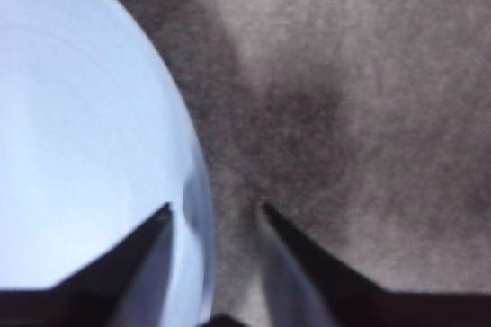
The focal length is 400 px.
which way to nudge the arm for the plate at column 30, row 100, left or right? left
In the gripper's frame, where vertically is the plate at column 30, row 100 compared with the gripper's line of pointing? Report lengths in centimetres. up 3.0 cm
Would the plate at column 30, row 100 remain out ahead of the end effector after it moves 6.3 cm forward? no
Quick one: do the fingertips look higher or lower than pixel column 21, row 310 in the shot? higher
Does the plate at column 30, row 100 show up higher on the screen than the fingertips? yes
